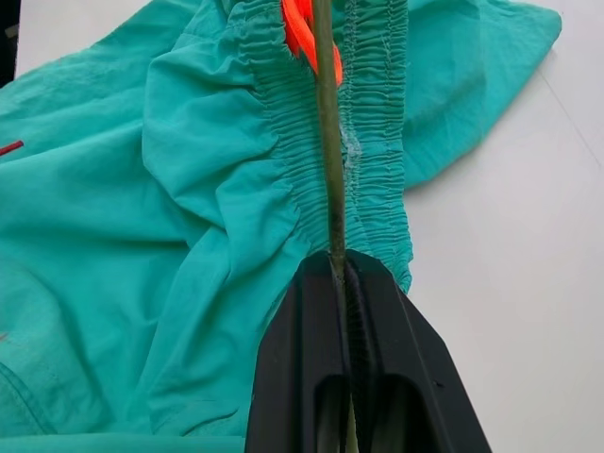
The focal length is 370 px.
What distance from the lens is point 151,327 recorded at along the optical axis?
0.139 metres

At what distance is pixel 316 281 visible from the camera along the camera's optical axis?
77 millimetres

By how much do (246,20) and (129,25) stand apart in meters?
0.126

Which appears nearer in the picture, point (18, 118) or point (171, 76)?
point (171, 76)

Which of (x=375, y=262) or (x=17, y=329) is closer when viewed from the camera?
(x=375, y=262)

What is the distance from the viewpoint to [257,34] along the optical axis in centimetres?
11.9

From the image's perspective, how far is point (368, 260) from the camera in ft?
0.275

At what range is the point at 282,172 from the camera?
0.123 metres

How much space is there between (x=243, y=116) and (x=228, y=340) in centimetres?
7.8

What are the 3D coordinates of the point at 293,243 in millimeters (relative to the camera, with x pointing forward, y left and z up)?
(121, 1, -5)

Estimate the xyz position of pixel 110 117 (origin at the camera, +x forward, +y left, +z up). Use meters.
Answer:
(0.179, 0.091, 0.054)

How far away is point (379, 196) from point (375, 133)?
0.021 m

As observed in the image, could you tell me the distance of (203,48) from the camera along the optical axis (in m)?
0.136

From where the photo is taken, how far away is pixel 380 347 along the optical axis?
62 mm

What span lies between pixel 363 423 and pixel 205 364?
7.9 cm

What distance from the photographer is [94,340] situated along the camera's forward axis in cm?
14.0
